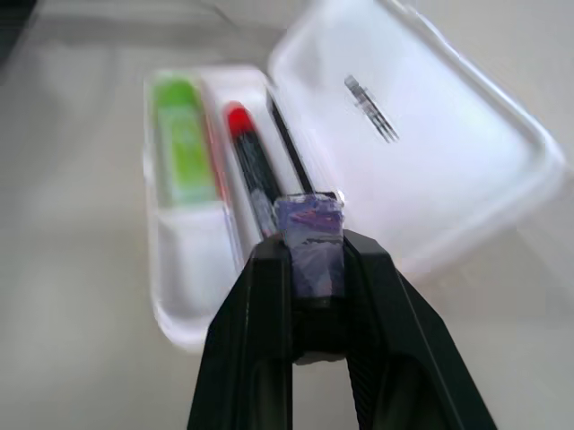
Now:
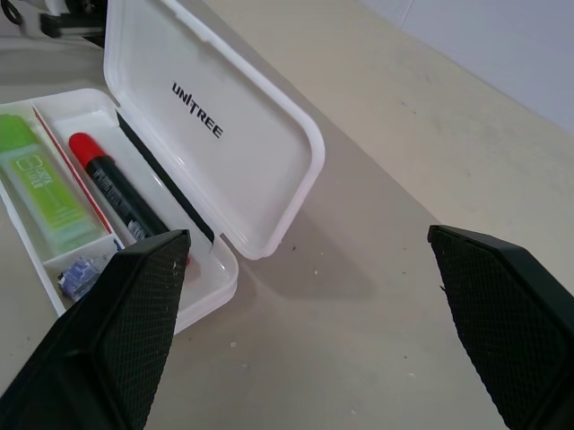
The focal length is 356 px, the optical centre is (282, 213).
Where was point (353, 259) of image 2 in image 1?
[507, 278]
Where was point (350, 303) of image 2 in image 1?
[496, 337]
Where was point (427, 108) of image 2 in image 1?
out of view
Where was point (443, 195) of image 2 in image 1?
out of view
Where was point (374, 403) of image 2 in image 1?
out of view
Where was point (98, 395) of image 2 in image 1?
on the gripper
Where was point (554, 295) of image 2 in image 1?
on the gripper
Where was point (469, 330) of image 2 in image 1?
on the gripper
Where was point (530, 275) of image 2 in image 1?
on the gripper
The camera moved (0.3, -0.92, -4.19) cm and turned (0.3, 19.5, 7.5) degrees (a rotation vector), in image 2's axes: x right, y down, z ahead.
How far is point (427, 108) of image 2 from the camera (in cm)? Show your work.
Match in image 1: out of view, so can't triangulate
Depth ≈ 50.9 cm
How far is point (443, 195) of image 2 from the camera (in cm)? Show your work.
Match in image 1: out of view, so can't triangulate
Depth ≈ 36.4 cm
